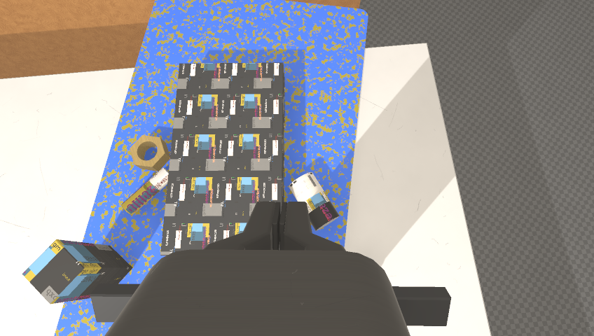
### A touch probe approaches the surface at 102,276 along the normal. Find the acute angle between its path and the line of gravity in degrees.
~90 degrees

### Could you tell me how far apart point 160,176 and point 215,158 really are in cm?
~7.7 centimetres

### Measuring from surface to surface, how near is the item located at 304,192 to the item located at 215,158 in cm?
~0.6 centimetres

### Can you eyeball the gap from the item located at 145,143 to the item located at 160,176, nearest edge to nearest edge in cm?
~0.5 centimetres

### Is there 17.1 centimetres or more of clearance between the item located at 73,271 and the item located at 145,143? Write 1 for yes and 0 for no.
0

